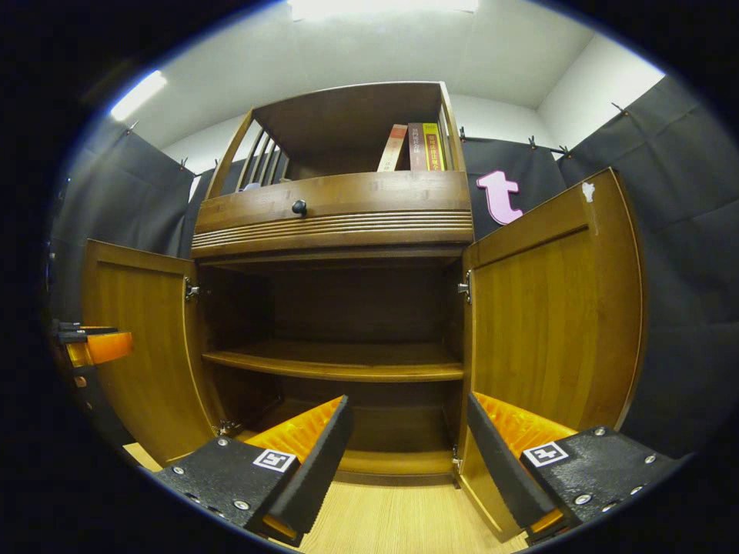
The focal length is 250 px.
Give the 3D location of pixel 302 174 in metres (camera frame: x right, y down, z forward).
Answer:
(-0.277, -0.463, 0.890)

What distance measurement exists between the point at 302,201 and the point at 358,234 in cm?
12.0

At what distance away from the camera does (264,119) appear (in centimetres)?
63.0

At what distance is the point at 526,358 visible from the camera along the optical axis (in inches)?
7.56

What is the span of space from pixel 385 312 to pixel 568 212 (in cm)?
65.0

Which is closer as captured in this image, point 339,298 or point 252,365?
point 252,365

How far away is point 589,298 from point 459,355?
14.11 inches

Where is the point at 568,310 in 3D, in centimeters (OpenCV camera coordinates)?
(14.4, 2.7, 13.6)

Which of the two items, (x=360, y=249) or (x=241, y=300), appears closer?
(x=360, y=249)

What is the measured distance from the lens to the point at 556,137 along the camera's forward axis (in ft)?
4.276

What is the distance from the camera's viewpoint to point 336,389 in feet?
2.563

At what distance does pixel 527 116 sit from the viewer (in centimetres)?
146.1

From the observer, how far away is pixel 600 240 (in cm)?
10.1

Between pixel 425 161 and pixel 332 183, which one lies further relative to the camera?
pixel 425 161

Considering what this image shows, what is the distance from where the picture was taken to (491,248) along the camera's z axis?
0.276 metres

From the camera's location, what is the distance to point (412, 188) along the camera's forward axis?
395 millimetres

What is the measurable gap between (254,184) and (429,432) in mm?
928
